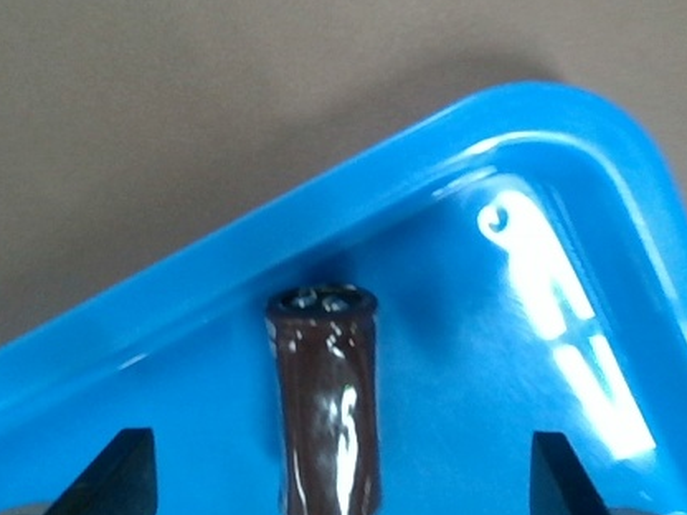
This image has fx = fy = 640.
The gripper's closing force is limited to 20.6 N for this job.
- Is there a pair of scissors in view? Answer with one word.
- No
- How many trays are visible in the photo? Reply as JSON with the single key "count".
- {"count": 1}
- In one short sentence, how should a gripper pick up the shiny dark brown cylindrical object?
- Close gently on its opposite sides, since its glossy surface may be slippery.
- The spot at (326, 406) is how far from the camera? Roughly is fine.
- ~17 centimeters.
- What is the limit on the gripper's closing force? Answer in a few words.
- 20.6 N
